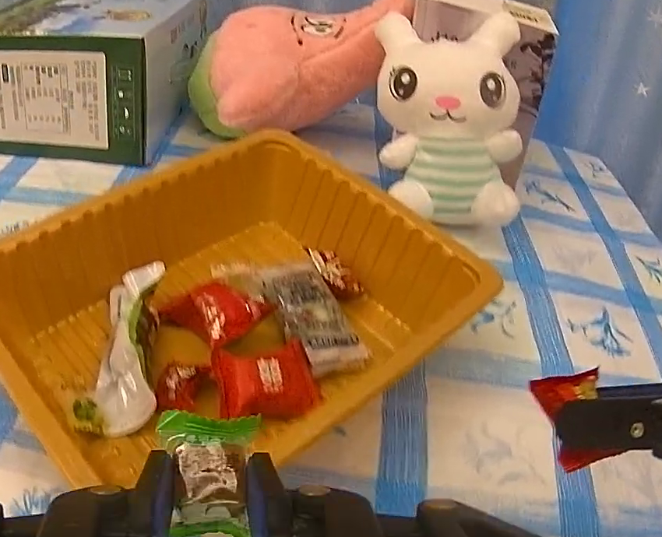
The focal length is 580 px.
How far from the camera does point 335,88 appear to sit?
0.56 meters

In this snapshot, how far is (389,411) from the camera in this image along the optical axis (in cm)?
34.8

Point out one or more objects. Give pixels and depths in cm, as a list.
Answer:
- white rabbit toy (451, 120): 46.3 cm
- orange tray (226, 268): 39.9 cm
- green-wrapped candy (208, 470): 13.9 cm
- green box (70, 73): 45.7 cm
- pink plush (287, 65): 52.4 cm

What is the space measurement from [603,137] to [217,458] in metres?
0.77

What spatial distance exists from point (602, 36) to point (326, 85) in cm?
41.5

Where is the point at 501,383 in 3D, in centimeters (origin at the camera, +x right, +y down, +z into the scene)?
(11.9, 7.5, 38.1)

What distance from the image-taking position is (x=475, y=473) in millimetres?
322

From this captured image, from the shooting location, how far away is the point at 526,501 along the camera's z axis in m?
0.31

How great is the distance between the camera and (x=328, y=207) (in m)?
0.42

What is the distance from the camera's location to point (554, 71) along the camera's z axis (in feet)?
2.36

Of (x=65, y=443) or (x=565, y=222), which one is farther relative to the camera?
(x=565, y=222)

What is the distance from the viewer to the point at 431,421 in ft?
1.14

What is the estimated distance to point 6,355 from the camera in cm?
24.6

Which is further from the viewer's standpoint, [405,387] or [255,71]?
[255,71]

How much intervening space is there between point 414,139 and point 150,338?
11.22 inches

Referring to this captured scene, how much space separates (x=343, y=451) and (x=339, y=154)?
0.36m

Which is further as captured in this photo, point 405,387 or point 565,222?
point 565,222

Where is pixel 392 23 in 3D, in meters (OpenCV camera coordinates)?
(0.063, -0.220, 0.493)
